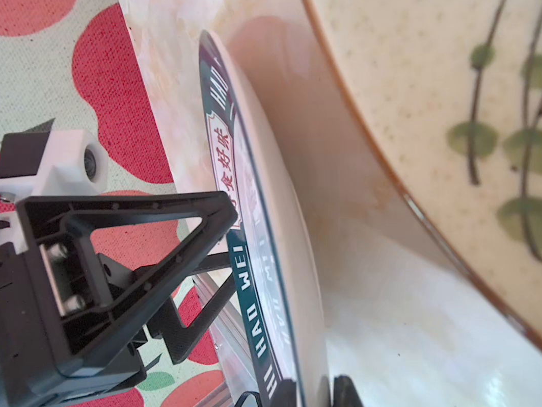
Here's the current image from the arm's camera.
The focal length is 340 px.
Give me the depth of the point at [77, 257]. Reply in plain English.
14.6 cm from the camera.
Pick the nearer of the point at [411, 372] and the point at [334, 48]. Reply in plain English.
Should be the point at [334, 48].
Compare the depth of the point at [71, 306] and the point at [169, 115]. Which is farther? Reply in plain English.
The point at [169, 115] is deeper.
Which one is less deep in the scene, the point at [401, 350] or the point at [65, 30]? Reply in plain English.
Going with the point at [401, 350].
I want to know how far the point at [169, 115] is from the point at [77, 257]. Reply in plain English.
Straight line: 16.8 cm.
